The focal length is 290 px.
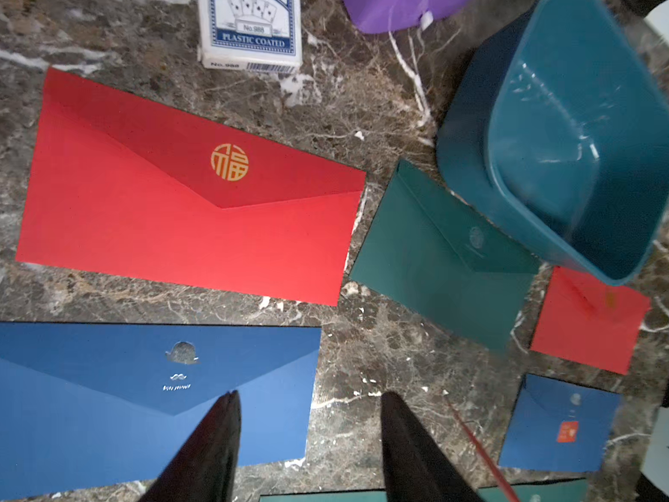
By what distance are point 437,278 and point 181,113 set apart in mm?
258

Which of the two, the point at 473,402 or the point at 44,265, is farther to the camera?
the point at 473,402

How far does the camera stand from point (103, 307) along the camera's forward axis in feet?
0.587

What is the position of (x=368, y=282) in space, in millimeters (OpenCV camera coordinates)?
(29, 26, 264)

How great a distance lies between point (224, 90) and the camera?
7.57 inches

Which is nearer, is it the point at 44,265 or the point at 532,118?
the point at 44,265

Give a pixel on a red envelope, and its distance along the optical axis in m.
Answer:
[149,223], 0.183 m

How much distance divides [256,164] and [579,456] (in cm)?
56.0

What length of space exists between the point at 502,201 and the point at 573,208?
193 mm

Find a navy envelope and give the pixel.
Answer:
(78, 415)

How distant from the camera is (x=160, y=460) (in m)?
0.207

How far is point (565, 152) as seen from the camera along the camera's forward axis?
34.8 centimetres

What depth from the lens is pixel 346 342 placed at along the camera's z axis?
0.264 meters

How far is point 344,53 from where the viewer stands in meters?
0.226

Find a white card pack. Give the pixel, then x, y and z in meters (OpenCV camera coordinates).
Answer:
(249, 32), at (-0.055, -0.132, 0.177)

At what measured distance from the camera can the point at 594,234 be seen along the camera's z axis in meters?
0.352

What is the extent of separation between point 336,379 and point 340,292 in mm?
75

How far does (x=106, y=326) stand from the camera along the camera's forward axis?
7.06 inches

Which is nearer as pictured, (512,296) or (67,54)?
(67,54)

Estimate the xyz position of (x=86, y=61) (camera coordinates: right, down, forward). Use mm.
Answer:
(-151, -108, 157)
